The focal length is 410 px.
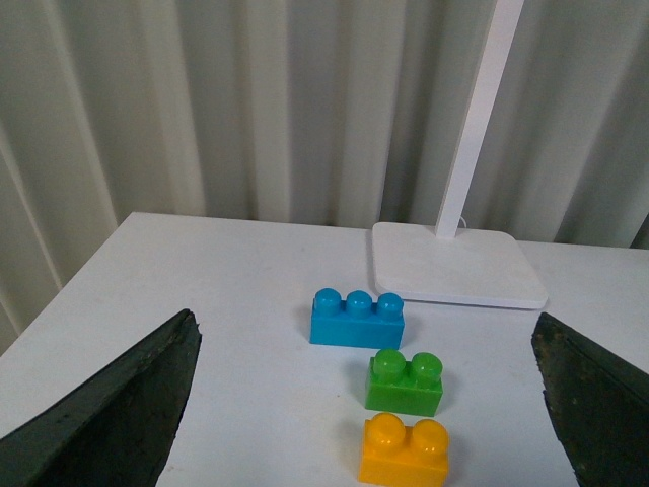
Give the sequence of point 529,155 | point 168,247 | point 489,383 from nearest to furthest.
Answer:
point 489,383
point 168,247
point 529,155

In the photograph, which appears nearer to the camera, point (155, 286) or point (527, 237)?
point (155, 286)

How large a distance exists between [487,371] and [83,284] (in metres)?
0.487

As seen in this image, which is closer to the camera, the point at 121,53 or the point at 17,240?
the point at 121,53

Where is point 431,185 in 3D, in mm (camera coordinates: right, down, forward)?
(177, -106, 664)

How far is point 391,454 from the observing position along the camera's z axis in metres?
0.294

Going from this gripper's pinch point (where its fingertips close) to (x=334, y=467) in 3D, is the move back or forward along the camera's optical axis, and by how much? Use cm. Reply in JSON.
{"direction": "forward", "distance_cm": 22.6}

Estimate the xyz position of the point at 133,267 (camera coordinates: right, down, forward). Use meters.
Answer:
(-0.255, 0.024, 0.540)

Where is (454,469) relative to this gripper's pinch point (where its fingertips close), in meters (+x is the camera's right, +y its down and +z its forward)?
(0.097, 0.162, 0.227)

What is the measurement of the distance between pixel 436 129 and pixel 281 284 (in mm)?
339

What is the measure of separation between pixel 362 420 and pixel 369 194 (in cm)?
39.8

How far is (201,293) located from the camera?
19.82 inches

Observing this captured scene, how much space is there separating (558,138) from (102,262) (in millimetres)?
688

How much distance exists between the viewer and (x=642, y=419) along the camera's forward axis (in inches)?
2.70

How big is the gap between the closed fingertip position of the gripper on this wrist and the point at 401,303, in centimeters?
32.4

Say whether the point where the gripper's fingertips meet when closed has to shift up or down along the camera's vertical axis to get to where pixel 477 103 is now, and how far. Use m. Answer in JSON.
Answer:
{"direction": "up", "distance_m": 0.195}

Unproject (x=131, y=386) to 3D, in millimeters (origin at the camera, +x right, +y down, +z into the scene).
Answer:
(-34, 24, 71)

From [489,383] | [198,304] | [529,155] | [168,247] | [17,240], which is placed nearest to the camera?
[489,383]

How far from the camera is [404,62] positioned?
0.584 meters

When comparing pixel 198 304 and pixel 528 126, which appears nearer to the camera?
pixel 198 304

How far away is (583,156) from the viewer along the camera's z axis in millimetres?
606

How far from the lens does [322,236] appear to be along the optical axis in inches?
24.83

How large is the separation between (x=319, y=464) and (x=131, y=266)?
14.43 inches

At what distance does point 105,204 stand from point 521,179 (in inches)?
28.32

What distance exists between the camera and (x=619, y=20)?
0.522 meters

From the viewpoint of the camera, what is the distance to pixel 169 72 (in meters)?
0.581

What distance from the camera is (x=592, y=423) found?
0.260ft
